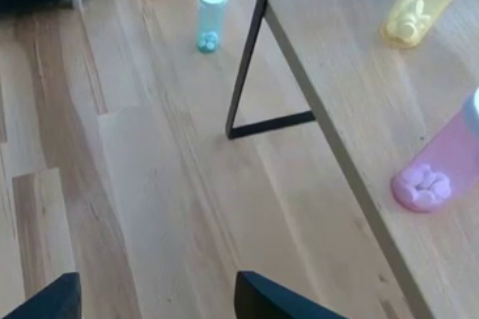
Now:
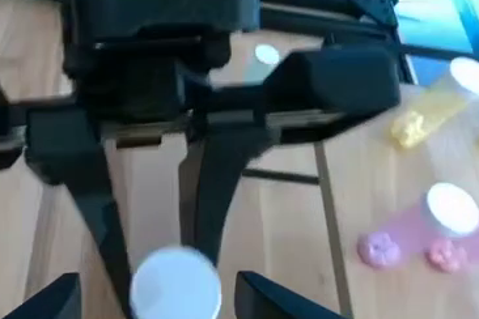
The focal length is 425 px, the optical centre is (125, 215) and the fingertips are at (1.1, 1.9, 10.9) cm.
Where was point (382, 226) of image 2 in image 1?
[418, 158]
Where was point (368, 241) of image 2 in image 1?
[405, 182]
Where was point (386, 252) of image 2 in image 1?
[434, 189]
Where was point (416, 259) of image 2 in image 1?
[476, 184]
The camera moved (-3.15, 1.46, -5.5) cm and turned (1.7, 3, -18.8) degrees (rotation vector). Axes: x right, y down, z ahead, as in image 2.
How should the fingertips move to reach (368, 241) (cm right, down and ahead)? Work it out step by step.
Match in image 1: (405, 182)
Lens distortion: small
Without the rotation = (405, 182) rotated by (-1.7, -3, 18.8) degrees = (369, 281)
Parallax in y = 281 - 241 = 40 px
Pixels from centre = 281 - 215 = 66 px
Depth = (focal length · move down - pixels from centre · move ahead) / parallax = (425 · 1.46 - 66 · (-5.5)) / 40 = (620.5 - (-363)) / 40 = 983.5 / 40 = 24.6 cm
Right of the camera = (x - centre x) · depth / focal length = (368 - 125) · 24.6 / 425 = 14.1 cm
Down from the camera = (y - centre y) · depth / focal length = (241 - 215) · 24.6 / 425 = 1.5 cm
Offset = (right, down, depth) - fingertips = (14.1, 1.5, 24.6) - (1.1, 1.9, 10.9) = (13.0, -0.4, 13.7) cm
Would the fingertips close on that exact spot? no
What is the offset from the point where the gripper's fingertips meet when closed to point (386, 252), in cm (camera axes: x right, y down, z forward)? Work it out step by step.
Match in image 1: (434, 189)
Lens distortion: small
Without the rotation = (434, 189) rotated by (-1.7, -3, 18.8) degrees = (392, 296)
Parallax in y = 296 - 252 = 44 px
Pixels from centre = 296 - 215 = 81 px
Depth = (focal length · move down - pixels from centre · move ahead) / parallax = (425 · 1.46 - 81 · (-5.5)) / 44 = (620.5 - (-445.5)) / 44 = 1066 / 44 = 24.2 cm
Right of the camera ≈ 15.0 cm
Down from the camera ≈ 2.1 cm
Offset = (right, down, depth) - fingertips = (15.0, 2.1, 24.2) - (1.1, 1.9, 10.9) = (13.9, 0.2, 13.3) cm
Would the fingertips close on that exact spot? no
